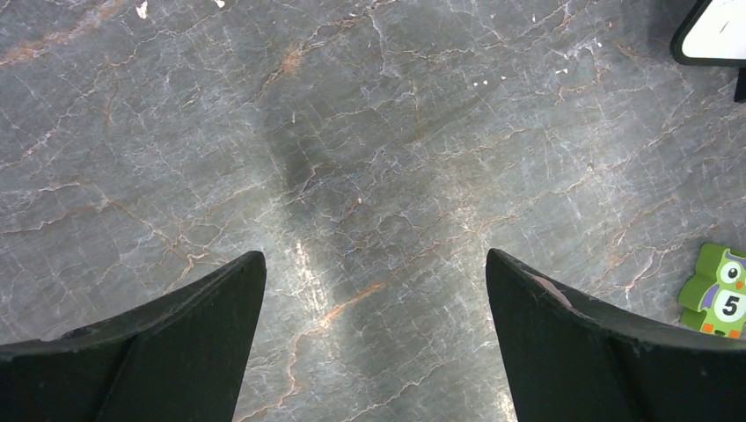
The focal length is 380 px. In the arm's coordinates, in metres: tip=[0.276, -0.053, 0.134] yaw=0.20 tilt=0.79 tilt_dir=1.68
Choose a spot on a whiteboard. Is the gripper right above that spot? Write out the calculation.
Whiteboard: at (716, 37)
Spot straight below the gripper: (359, 221)
Error right in the picture ~ 0.231 m
Error up in the picture ~ 0.122 m
Picture right, in the arm's axes = (cos(yaw), sin(yaw)) = (cos(0.20), sin(0.20)) = (0.980, 0.199)
Picture up, in the arm's axes = (-sin(yaw), cos(yaw)) = (-0.199, 0.980)
Move = error right * picture right + error up * picture up = 0.231 * (0.980, 0.199) + 0.122 * (-0.199, 0.980) = (0.202, 0.166) m
New position = tip + move = (0.276, -0.053) + (0.202, 0.166) = (0.478, 0.113) m
Distance to move = sqrt(0.202**2 + 0.166**2) = 0.261 m
Lined up (within 0.02 m)? 0.261 >= 0.02, so no
